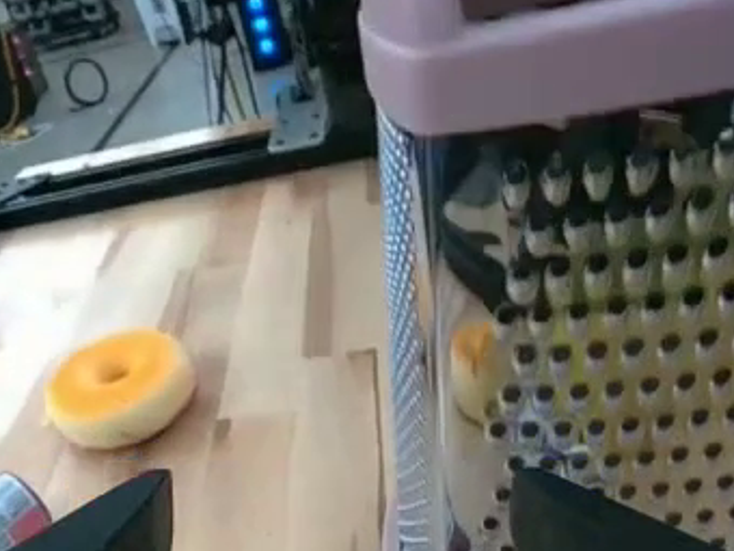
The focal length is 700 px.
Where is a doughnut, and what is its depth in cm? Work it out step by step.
Pixel: (119, 387)
Edges: (47, 413), (190, 365)
Size in the image = sqrt((190 - 47)^2 + (413 - 365)^2) = 151 px
Actual size: about 8.1 cm
Distance = focal length * actual size / size in the image = 700 * 8.1 / 151 = 37.5 cm
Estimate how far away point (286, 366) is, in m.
0.40
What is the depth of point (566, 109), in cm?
11.3
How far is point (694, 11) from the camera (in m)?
0.10
